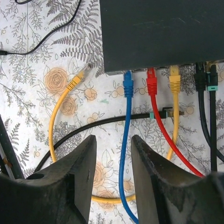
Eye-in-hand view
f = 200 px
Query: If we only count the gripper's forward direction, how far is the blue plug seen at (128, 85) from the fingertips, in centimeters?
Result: 11.2
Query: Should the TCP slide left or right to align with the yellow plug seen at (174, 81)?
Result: right
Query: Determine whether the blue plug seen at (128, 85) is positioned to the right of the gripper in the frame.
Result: Yes.
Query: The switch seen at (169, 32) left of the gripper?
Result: No.
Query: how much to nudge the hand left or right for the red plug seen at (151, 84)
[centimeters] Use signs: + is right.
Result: 4.7
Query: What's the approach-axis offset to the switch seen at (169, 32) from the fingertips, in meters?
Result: 0.146
